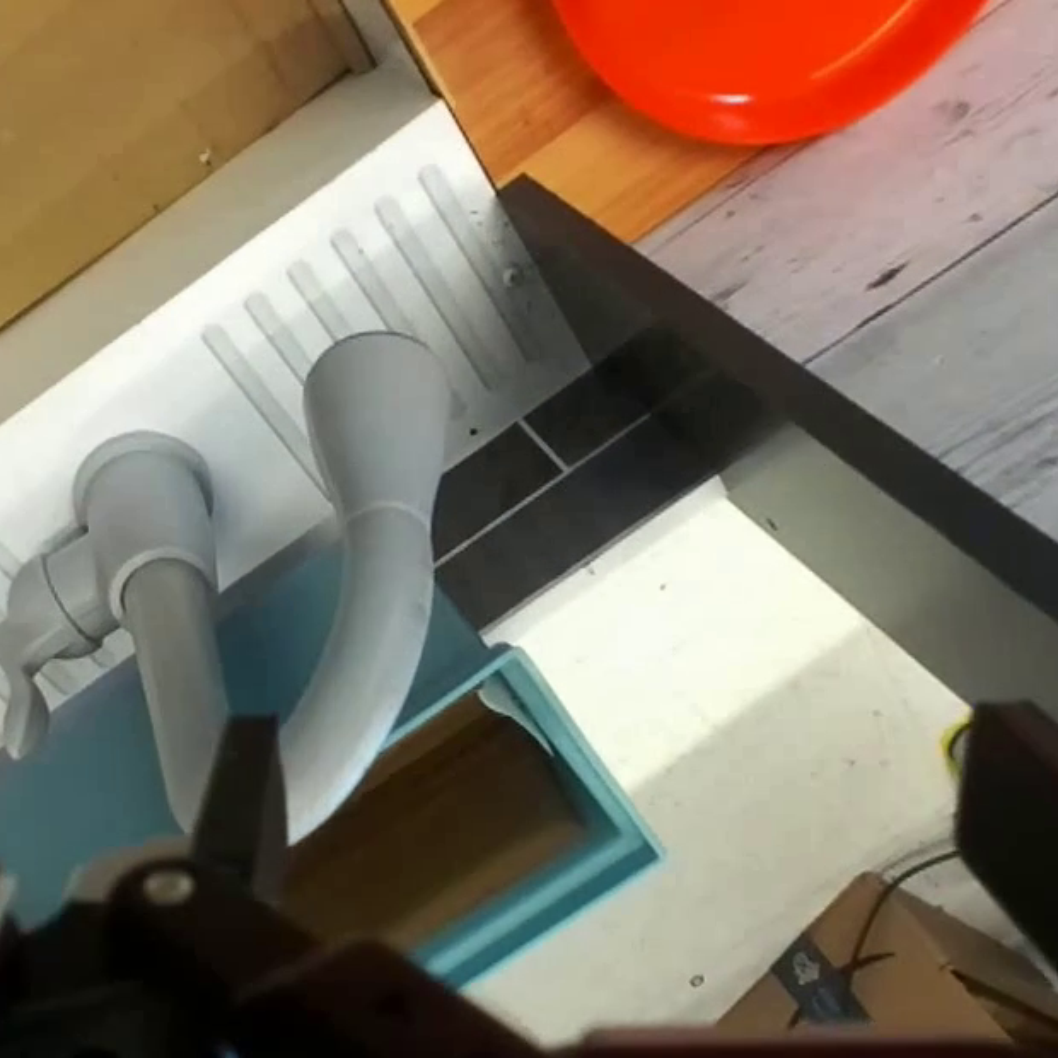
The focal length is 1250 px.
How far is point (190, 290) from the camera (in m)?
0.421
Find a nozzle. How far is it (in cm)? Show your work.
Location: (386, 570)
Edge pixels: (346, 796), (383, 335)
Span in the image = sqrt((383 - 346)^2 + (796 - 335)^2) = 462 px
Physical span: about 10.7 cm
Depth = focal length * physical span / span in the image = 1250 * 10.7 / 462 = 29.0 cm
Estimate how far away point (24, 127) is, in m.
0.468
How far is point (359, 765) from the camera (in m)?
0.265
